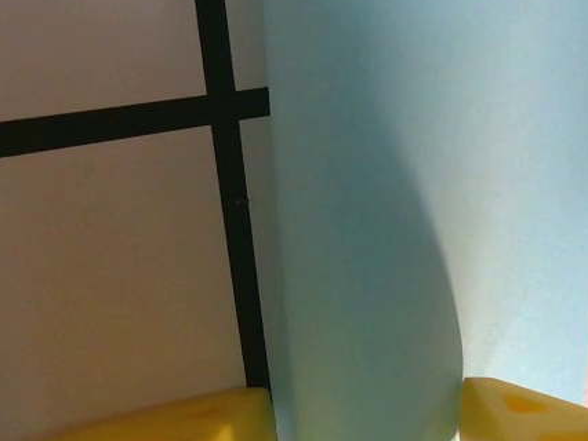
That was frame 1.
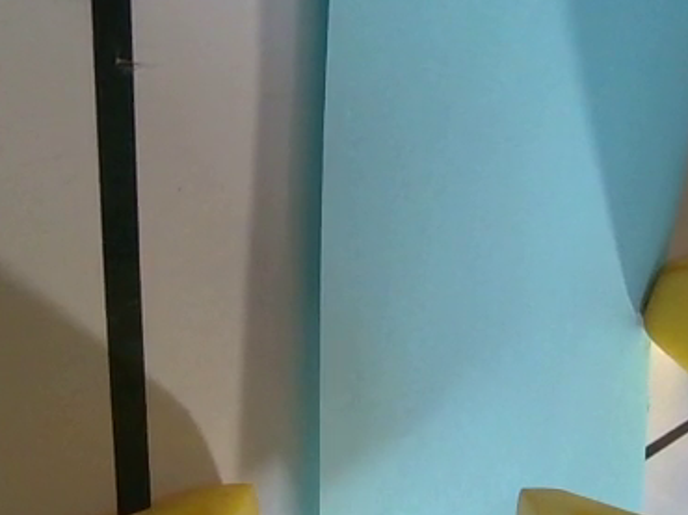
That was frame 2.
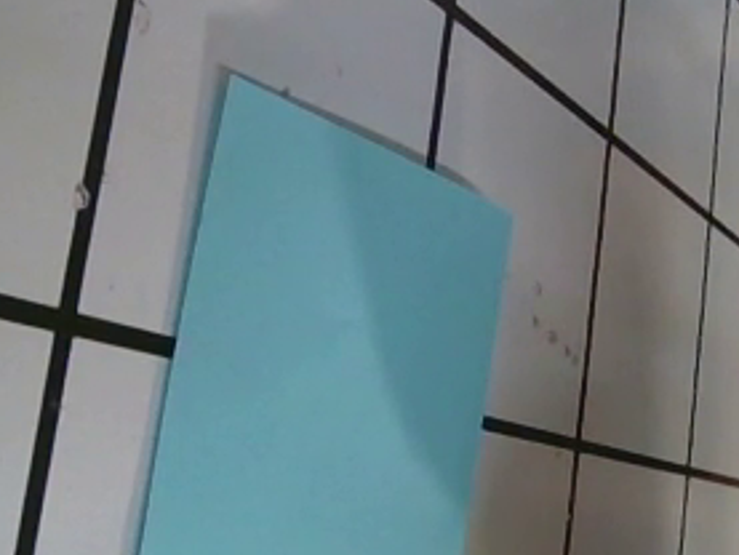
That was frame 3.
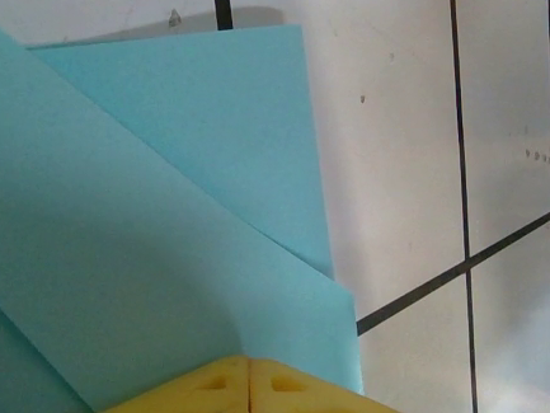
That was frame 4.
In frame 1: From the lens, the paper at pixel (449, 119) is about 9.1cm away.
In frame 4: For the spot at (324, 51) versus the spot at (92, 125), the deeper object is the spot at (324, 51).
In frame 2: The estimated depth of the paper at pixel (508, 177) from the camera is 11.6cm.
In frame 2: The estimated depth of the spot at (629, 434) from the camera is 16.4cm.
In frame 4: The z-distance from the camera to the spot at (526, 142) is 21.6cm.
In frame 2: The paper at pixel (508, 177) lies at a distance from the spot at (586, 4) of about 3.2cm.
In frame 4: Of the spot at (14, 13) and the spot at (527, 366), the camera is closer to the spot at (14, 13).
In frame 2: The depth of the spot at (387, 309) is 10.5cm.
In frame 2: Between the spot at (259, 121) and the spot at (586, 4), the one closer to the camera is the spot at (259, 121).
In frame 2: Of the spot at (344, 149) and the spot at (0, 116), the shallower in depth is the spot at (0, 116).
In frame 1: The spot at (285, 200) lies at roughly 8.2cm from the camera.
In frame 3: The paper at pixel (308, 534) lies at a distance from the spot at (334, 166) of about 7.9cm.
